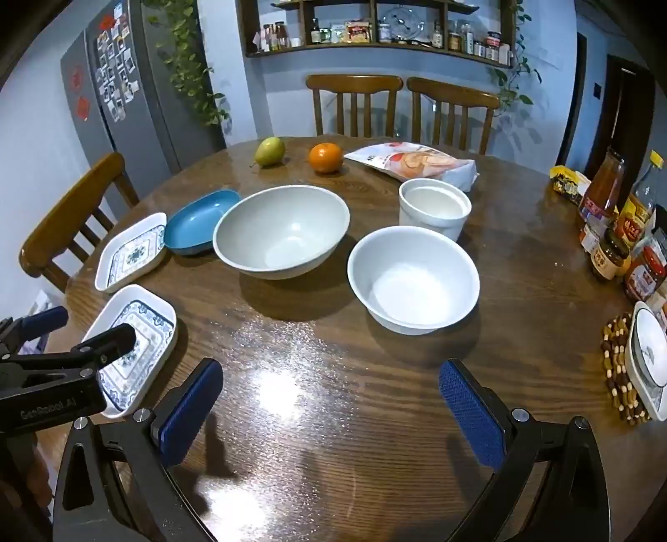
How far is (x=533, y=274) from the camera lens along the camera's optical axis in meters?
0.254

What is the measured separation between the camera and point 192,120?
3.240 feet

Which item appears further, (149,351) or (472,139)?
(472,139)

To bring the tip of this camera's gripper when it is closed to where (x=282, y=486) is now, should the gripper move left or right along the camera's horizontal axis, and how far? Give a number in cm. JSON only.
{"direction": "left", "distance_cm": 3.7}

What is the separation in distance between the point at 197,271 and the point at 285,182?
220mm

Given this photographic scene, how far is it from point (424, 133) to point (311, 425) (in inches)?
50.73

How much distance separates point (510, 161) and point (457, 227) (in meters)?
1.362

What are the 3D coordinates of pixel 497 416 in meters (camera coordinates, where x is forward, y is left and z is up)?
(0.065, -0.055, -0.044)

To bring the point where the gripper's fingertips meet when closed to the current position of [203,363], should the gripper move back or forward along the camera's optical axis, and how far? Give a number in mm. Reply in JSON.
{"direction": "back", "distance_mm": 30}

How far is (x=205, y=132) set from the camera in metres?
1.111

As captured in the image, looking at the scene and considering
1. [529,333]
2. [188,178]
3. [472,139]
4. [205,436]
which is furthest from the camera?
[472,139]

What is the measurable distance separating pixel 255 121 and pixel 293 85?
29.2 cm

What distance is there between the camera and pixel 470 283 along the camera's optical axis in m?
0.199

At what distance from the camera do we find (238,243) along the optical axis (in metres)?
0.270

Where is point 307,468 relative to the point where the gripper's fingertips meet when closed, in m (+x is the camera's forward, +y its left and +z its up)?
(0.025, 0.019, -0.098)

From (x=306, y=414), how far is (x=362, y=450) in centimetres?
5.2

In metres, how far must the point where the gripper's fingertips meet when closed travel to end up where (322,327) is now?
0.104

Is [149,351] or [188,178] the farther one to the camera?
[188,178]

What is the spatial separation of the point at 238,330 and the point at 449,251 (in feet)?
0.708

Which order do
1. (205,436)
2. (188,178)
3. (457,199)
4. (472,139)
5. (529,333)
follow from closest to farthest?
1. (205,436)
2. (529,333)
3. (457,199)
4. (188,178)
5. (472,139)

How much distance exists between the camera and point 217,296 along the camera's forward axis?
0.863ft

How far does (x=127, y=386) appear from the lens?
190mm

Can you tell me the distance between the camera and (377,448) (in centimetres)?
16.1

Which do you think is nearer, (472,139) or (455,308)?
(455,308)

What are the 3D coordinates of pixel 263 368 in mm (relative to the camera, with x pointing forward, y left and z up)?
(209, 58, -71)

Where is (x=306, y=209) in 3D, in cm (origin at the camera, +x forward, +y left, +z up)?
(29.4, 2.9, 9.0)

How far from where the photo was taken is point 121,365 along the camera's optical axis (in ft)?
0.673
